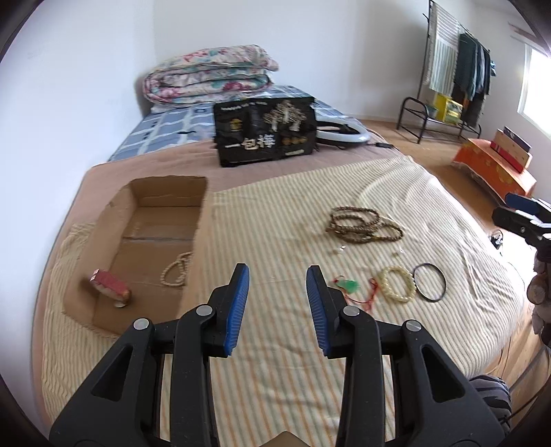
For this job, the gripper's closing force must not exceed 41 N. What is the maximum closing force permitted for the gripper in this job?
41 N
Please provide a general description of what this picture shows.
The picture shows a black gripper above a patterned tabletop in a bright room, with assorted small items and several bracelet-like loops on the table, an open brown box to the left, and bedding and a clothes rack in the background.
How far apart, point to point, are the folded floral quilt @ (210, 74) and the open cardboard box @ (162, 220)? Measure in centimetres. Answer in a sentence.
The straight-line distance between the folded floral quilt @ (210, 74) and the open cardboard box @ (162, 220) is 96.4 cm.
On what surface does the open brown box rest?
On the patterned tabletop
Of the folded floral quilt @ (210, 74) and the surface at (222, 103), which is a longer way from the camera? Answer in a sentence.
In terms of distance to the camera, between the folded floral quilt @ (210, 74) and the surface at (222, 103) the larger belongs to the folded floral quilt @ (210, 74).
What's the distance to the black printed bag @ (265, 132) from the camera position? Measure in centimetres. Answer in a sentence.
The camera is separated from the black printed bag @ (265, 132) by 44.5 cm.
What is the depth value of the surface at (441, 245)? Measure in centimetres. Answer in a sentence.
From where the picture was taken, the surface at (441, 245) is about 30.0 cm away.
